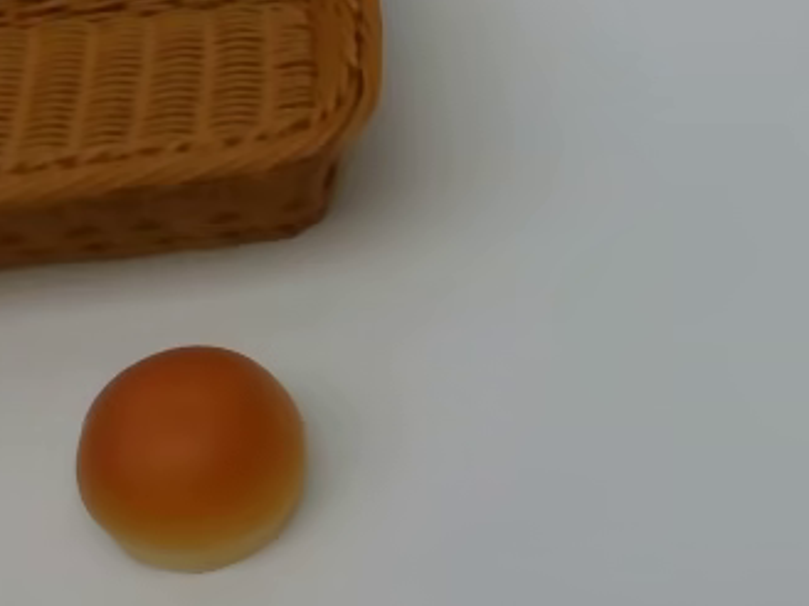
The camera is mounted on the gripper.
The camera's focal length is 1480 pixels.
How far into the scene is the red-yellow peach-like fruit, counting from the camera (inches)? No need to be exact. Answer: About 17 inches from the camera.
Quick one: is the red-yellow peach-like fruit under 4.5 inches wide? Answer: Yep
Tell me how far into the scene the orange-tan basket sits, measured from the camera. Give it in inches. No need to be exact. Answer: I'd say 19 inches.
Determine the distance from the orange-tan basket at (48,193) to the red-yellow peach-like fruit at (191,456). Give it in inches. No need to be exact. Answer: The distance is about 4 inches.
